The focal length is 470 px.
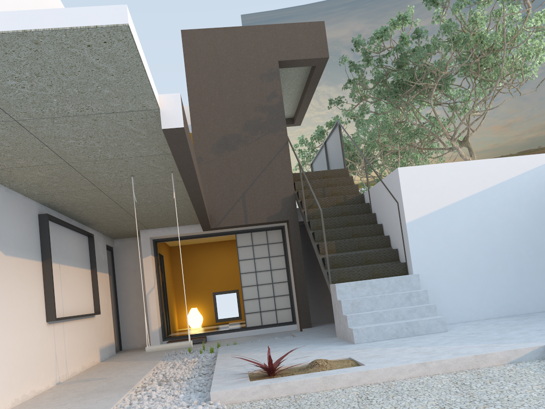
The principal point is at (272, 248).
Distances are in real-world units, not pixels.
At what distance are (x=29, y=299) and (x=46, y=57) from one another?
3330mm

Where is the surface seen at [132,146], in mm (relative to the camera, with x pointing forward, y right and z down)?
(4067, -1214, -889)

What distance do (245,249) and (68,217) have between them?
3.48 meters

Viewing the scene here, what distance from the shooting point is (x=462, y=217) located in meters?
6.63

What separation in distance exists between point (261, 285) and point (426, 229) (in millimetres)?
3675

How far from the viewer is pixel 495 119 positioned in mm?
19178

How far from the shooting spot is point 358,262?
6.86m

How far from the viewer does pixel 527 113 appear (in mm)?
18601

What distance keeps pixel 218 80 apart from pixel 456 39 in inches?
165

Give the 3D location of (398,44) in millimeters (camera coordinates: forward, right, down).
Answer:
(8750, 2354, -3805)

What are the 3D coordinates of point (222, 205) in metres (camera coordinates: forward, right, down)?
(8.49, -0.91, -0.78)

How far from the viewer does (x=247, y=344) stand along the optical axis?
690 centimetres

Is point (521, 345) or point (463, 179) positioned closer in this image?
point (521, 345)

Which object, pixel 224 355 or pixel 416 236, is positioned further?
pixel 416 236

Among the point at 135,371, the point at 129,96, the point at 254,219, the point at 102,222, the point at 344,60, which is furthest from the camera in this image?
the point at 344,60

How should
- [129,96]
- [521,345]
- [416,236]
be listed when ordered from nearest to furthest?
1. [129,96]
2. [521,345]
3. [416,236]

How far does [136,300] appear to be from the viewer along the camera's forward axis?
9.29m

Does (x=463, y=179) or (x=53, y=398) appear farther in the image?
(x=463, y=179)

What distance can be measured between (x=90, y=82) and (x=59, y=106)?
0.43 metres

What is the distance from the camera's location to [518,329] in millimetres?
5117

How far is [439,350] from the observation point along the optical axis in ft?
14.5

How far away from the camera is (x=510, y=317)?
6.33 m

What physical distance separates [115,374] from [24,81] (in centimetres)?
405
